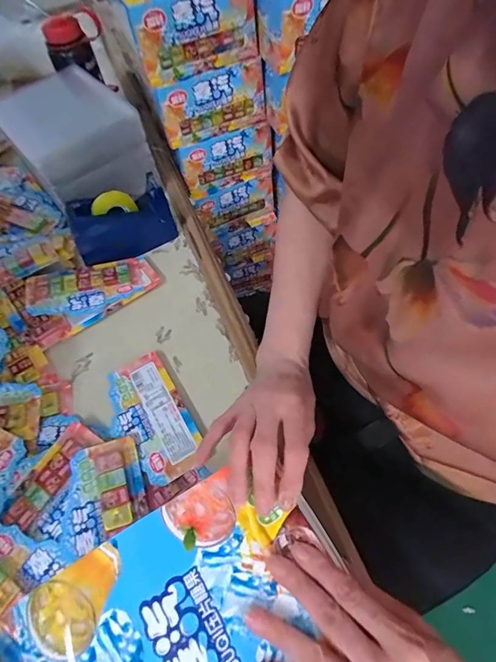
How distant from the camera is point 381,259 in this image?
0.24 metres

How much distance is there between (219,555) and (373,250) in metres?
0.23

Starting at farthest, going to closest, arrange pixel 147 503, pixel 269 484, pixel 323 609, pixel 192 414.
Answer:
pixel 192 414, pixel 147 503, pixel 269 484, pixel 323 609

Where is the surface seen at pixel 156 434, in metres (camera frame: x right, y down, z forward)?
(-0.097, 0.110, 0.401)

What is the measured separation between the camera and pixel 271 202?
0.71 meters

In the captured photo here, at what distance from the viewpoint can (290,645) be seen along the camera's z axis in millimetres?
232

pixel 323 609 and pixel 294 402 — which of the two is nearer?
pixel 323 609

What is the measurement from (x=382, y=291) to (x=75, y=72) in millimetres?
598

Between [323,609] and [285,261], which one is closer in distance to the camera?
[323,609]

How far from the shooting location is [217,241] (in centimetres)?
71.6

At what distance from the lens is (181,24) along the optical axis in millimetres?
448

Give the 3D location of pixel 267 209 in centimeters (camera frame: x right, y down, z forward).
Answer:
(3.6, -22.9, 71.7)

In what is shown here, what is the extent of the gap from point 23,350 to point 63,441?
14.0 cm

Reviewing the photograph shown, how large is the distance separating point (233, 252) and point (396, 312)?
0.55m

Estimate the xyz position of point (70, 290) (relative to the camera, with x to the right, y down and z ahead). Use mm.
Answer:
(-230, -52, 489)

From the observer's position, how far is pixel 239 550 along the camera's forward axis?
267mm

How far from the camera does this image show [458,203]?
0.18 metres

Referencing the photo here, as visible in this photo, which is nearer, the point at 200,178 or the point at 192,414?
the point at 192,414

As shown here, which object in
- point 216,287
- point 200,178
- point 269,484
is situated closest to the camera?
point 269,484

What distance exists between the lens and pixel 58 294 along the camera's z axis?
48.6cm

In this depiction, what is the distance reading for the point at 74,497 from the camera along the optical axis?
1.211ft

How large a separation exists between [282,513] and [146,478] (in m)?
0.17

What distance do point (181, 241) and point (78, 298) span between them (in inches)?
6.45
